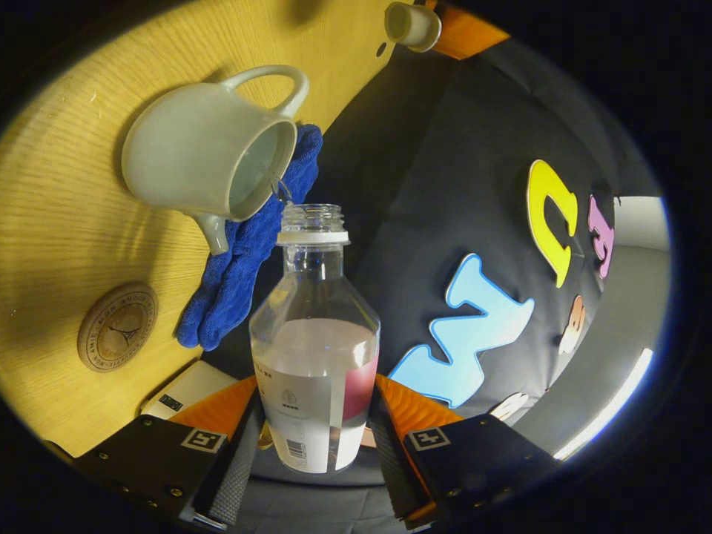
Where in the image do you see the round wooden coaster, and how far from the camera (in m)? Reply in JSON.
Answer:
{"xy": [119, 326], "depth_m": 0.108}

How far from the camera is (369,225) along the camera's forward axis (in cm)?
42.1

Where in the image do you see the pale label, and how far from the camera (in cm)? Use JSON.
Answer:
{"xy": [297, 403], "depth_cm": 7.9}

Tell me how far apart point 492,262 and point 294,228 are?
47.2cm

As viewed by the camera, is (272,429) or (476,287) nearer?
(272,429)

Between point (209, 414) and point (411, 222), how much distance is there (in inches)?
16.75

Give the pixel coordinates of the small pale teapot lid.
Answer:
(410, 26)

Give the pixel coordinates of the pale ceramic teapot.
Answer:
[202, 162]

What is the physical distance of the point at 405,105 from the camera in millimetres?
424

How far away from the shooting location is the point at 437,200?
0.426 m

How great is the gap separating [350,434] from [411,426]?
0.040 meters

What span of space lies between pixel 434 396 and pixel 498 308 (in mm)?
275

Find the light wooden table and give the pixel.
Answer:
(38, 222)

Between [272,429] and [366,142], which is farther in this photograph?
[366,142]

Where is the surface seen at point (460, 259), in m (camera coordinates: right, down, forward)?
(0.208, -0.016, 0.435)

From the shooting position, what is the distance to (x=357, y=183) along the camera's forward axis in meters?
0.417

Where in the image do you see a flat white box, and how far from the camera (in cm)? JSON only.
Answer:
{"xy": [187, 389], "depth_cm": 22.8}

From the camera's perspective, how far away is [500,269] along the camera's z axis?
1.465 ft

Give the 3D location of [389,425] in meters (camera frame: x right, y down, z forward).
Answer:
(0.018, 0.075, 0.080)

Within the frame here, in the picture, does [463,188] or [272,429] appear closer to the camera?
[272,429]

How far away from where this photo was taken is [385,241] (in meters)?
0.424

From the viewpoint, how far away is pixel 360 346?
0.283ft

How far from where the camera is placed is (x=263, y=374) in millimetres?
83
